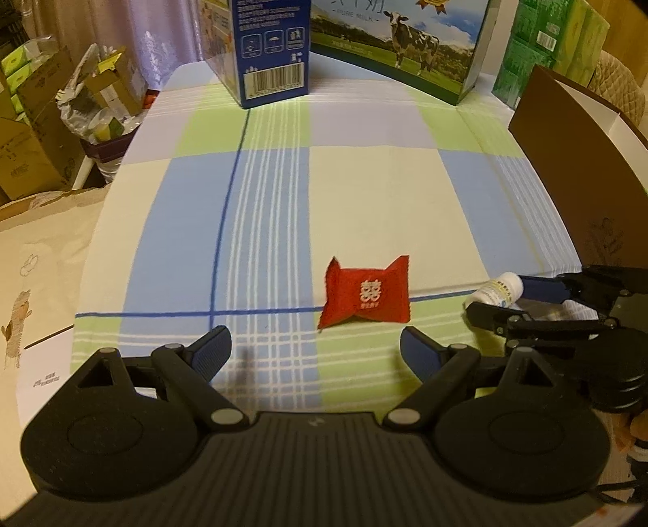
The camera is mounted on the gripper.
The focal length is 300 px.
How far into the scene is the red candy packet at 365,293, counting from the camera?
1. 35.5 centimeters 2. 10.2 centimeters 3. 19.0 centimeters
3
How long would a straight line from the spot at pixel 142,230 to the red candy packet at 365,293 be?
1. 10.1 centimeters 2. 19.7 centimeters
2
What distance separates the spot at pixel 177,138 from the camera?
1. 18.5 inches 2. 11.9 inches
2
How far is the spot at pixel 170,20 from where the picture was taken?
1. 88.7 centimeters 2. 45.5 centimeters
1
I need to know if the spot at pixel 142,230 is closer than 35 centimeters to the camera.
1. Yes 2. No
1
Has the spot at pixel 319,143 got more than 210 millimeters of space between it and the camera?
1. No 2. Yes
2
